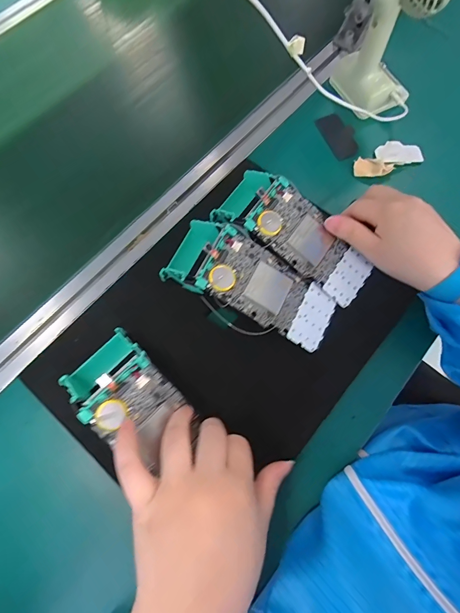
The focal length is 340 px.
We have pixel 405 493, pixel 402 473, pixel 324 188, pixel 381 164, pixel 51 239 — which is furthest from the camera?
pixel 51 239

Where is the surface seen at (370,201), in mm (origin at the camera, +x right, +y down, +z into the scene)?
(135, -101, 330)

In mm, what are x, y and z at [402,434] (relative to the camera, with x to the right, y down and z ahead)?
(172, 128, 341)

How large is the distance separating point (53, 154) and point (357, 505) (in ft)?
2.181

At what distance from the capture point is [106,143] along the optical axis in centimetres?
59.9

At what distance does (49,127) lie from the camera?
57.6 centimetres

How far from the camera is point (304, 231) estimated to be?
1.142 feet

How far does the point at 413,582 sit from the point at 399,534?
0.028m

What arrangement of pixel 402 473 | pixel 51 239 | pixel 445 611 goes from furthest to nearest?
pixel 51 239
pixel 402 473
pixel 445 611

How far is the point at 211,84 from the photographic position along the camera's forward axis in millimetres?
523

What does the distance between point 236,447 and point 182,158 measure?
516 millimetres

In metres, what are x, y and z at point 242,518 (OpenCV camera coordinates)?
(0.008, 0.134, 0.215)

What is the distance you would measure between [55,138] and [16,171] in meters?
0.087

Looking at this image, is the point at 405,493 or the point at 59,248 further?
the point at 59,248

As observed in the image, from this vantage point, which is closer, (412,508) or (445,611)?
(445,611)

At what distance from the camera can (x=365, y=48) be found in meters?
0.394

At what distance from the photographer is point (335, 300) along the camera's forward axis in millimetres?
348

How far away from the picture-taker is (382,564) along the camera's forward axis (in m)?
0.233

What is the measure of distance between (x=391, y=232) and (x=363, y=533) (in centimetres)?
24.7

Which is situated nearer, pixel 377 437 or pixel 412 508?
pixel 412 508

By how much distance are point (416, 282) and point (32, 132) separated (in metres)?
0.625

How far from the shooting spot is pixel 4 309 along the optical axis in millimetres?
550

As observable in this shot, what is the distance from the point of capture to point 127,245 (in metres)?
0.405
